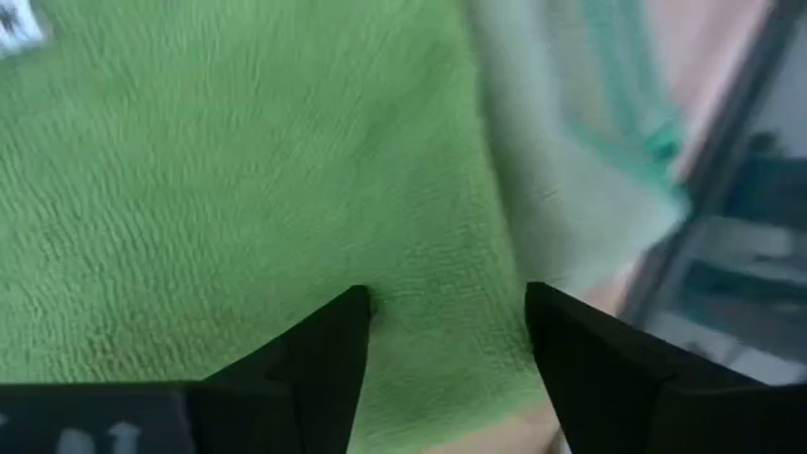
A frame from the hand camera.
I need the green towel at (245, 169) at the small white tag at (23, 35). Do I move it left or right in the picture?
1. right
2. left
2.
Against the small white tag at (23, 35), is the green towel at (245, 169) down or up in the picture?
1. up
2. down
2.
